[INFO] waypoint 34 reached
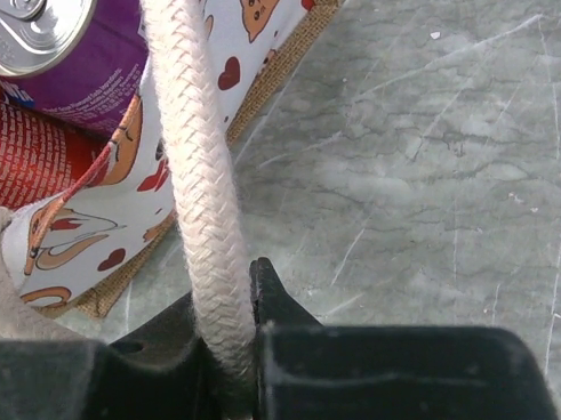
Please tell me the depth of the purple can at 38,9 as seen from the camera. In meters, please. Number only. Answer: 0.137
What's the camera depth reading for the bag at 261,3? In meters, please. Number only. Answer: 0.190
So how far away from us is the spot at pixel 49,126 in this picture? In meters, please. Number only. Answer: 0.164
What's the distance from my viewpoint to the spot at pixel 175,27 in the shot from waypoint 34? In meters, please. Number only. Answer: 0.071
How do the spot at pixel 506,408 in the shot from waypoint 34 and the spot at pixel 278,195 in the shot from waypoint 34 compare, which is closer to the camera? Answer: spot at pixel 506,408 in the shot from waypoint 34
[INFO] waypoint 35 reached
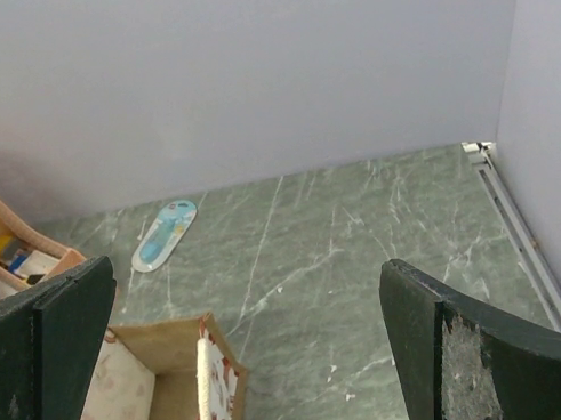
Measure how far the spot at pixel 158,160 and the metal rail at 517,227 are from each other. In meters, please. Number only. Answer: 0.603
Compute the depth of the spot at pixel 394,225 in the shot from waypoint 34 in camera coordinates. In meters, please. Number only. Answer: 0.216
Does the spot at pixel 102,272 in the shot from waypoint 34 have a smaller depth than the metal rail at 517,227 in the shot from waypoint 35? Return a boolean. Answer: True
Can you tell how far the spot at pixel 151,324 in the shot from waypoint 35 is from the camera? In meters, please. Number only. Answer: 0.506
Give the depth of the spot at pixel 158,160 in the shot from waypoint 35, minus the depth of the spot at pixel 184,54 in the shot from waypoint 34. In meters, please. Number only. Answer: 0.747
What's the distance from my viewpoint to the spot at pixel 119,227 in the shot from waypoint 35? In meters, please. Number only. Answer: 0.853
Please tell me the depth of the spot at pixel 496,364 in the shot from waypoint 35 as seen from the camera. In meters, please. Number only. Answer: 0.076
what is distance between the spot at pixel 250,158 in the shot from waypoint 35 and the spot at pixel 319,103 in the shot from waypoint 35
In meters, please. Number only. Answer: 0.164
